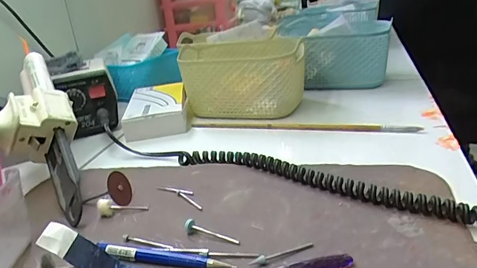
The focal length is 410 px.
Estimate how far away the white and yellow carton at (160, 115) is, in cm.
58.3
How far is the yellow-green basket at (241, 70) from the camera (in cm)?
56.6
